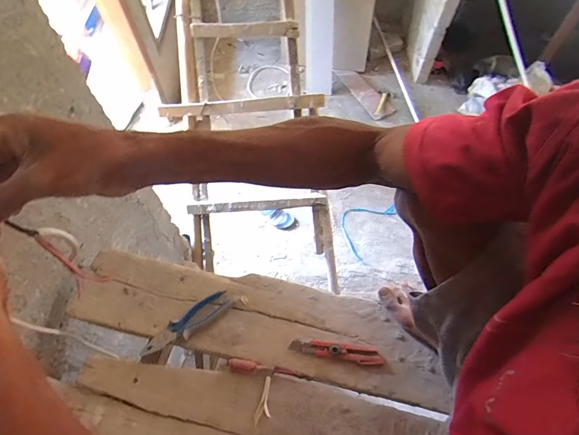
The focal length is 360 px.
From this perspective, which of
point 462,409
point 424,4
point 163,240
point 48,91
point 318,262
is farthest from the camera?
point 424,4

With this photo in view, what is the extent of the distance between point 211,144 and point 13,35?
0.65 metres

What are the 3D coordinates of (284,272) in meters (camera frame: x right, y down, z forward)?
(-0.026, 0.310, 2.019)

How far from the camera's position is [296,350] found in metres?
0.68

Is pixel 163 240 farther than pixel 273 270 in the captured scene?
No

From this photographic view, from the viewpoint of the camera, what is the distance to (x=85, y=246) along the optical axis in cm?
93.5

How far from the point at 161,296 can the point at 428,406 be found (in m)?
0.55

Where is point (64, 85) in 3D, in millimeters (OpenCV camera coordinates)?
(-529, -310, 846)

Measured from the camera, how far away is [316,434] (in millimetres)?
621

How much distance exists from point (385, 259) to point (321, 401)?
1.44 m

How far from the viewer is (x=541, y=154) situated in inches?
9.02

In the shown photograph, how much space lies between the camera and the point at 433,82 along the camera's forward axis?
258.9cm

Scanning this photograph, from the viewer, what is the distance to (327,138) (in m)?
0.37

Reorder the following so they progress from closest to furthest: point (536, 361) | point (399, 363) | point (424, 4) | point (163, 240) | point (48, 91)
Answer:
point (536, 361) < point (399, 363) < point (48, 91) < point (163, 240) < point (424, 4)

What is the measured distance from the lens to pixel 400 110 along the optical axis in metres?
2.54

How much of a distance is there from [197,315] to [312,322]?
0.23 metres

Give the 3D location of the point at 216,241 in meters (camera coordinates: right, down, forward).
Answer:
(-0.416, 0.135, 2.043)

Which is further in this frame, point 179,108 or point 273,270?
point 273,270

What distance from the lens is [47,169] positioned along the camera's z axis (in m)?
0.26

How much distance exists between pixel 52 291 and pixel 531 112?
0.91m

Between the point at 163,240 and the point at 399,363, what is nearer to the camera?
the point at 399,363

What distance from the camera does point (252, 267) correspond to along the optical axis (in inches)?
79.44

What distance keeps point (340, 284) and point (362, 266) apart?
0.17m
